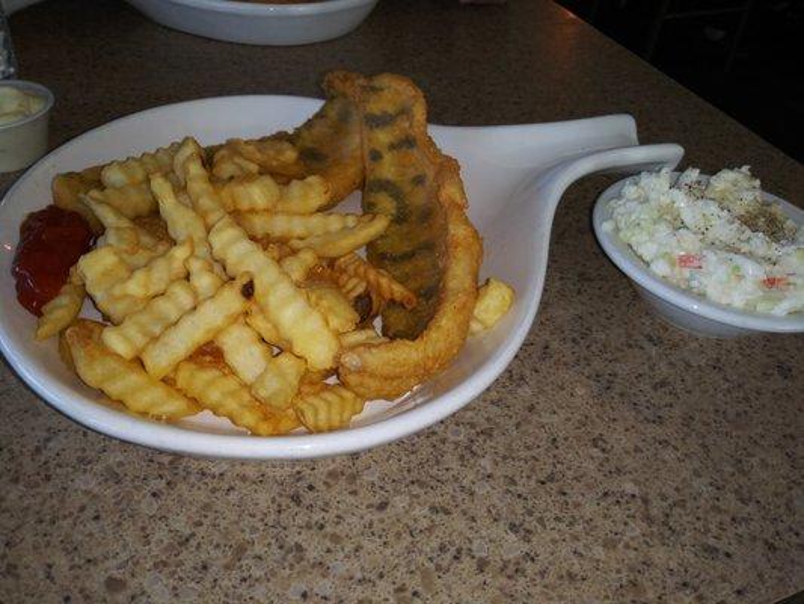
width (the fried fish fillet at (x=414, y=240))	5 cm.
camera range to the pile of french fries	42 cm.
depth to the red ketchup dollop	46 cm.
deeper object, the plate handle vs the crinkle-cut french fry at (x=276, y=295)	The plate handle.
